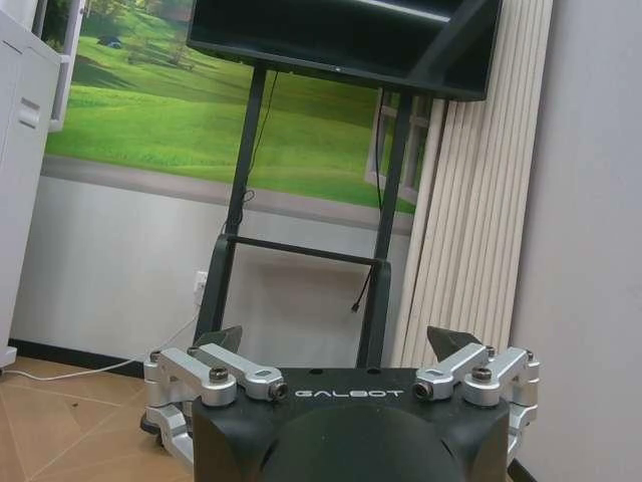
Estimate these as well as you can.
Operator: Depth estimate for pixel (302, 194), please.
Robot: Approximately 1.45 m
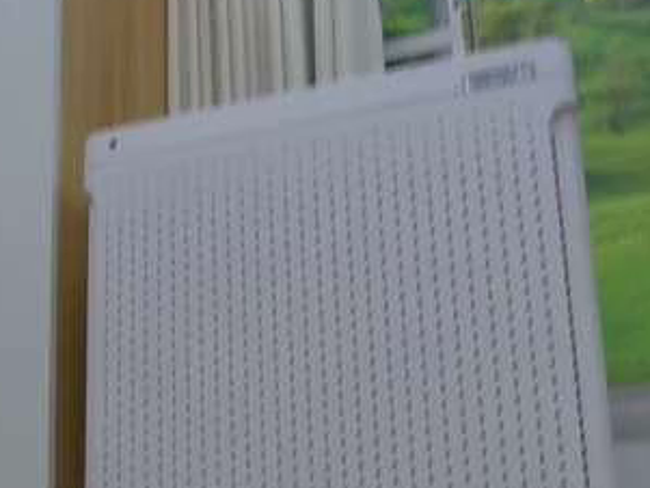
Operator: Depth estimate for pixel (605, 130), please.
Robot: Approximately 1.40 m
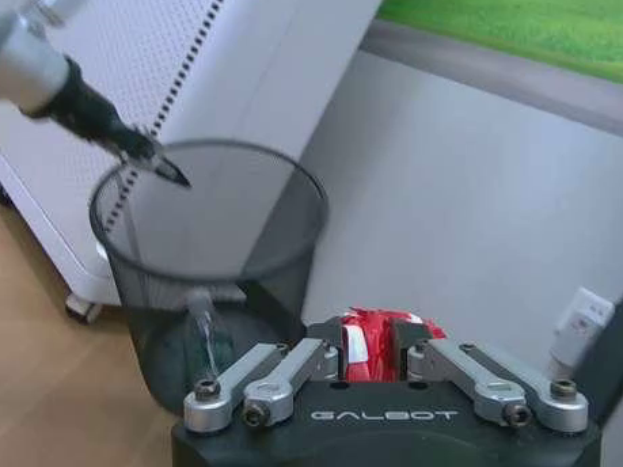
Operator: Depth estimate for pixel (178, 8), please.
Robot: Approximately 0.81 m
